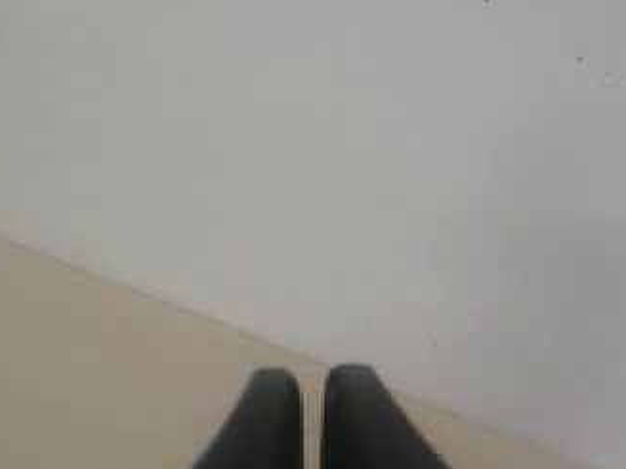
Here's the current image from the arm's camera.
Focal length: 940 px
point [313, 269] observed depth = 26.7 inches
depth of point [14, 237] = 26.9 inches
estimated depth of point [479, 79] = 24.5 inches
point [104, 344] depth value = 24.8 inches
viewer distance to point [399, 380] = 27.9 inches
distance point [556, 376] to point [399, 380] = 4.5 inches
